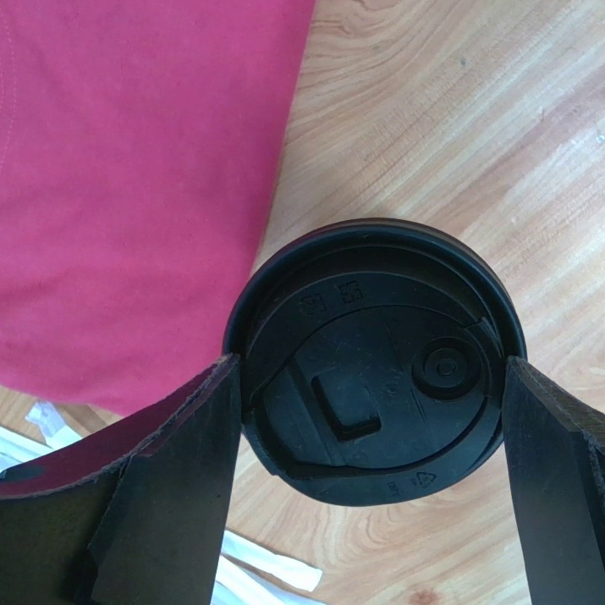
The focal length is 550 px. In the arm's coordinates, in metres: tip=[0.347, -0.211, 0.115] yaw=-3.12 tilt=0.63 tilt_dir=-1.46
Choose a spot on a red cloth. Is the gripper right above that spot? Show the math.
Red cloth: at (57, 161)
Going straight down, the gripper lands at: (375, 375)
Error right in the image ≈ -0.135 m
Error up in the image ≈ 0.056 m
Image right, in the arm's axes = (cos(yaw), sin(yaw)) = (cos(-3.12), sin(-3.12)) = (-1.000, -0.022)
Image up, in the arm's axes = (-sin(yaw), cos(yaw)) = (0.022, -1.000)
Move = error right × image right + error up × image up = -0.135 × (-1.000, -0.022) + 0.056 × (0.022, -1.000) = (0.136, -0.053) m
Goal = tip + move = (0.347, -0.211) + (0.136, -0.053) = (0.483, -0.264) m
Distance to move = √(0.136² + (-0.053)²) = 0.146 m
Lined up (within 0.02 m)? 0.146 ≥ 0.02, so no
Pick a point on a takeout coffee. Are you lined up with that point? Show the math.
Takeout coffee: at (376, 326)
Going straight down, the gripper lands at: (375, 375)
Error right in the image ≈ 0.000 m
Error up in the image ≈ 0.014 m
Image right, in the arm's axes = (cos(yaw), sin(yaw)) = (cos(-3.12), sin(-3.12)) = (-1.000, -0.022)
Image up, in the arm's axes = (-sin(yaw), cos(yaw)) = (0.022, -1.000)
Move = error right × image right + error up × image up = 0.000 × (-1.000, -0.022) + 0.014 × (0.022, -1.000) = (0.000, -0.014) m
Goal = tip + move = (0.347, -0.211) + (0.000, -0.014) = (0.347, -0.225) m
Distance to move = √(0.000² + (-0.014)²) = 0.014 m
Lined up (within 0.02 m)? 0.014 < 0.02, so yes
